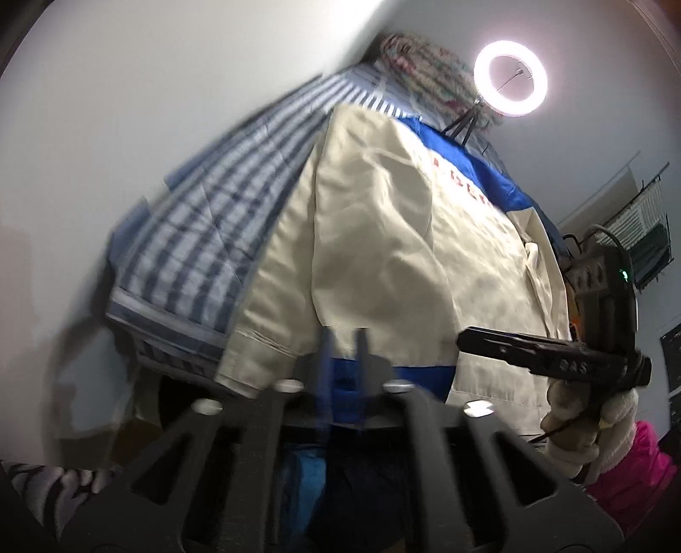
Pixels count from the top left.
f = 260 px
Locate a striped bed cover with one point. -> 200,221
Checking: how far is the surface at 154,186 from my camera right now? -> The depth is 200 mm.
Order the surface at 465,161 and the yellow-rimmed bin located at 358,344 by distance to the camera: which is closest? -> I can't see the yellow-rimmed bin here.
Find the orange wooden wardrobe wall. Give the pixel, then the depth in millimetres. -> I can't tell, because I don't see any orange wooden wardrobe wall.
